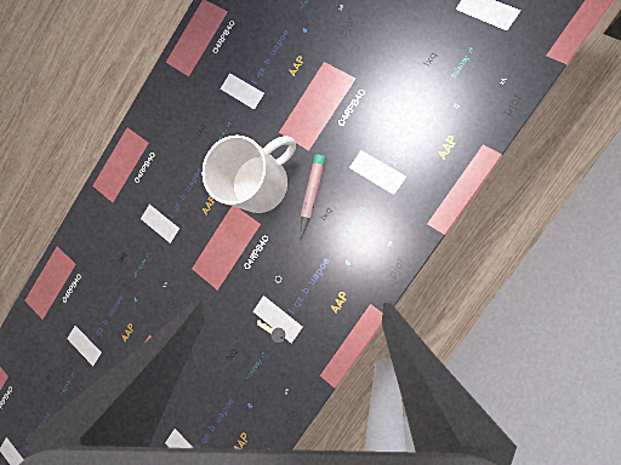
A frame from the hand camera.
What's the depth of the marker located at (311, 193) in this frame? I need it in inches.
The camera is 16.2 inches from the marker located at (311, 193).
Please determine how far apart the marker located at (311, 193) and the point at (241, 165) are. I need it in inches.
Best guess: 4.7 inches.
What distance separates the key located at (274, 332) from the mug located at (244, 172)? I need it in inches.
I'd say 9.2 inches.
Work out how far the mug located at (244, 172) is from the camera's viewpoint. I need it in inches.
It's about 17.7 inches away.
Where along the depth axis is the key located at (274, 332), counting from the camera? I need it in inches.
16.7 inches.
Check whether the distance from the camera to the point at (241, 165) exceeds 10 inches. Return a boolean.
True
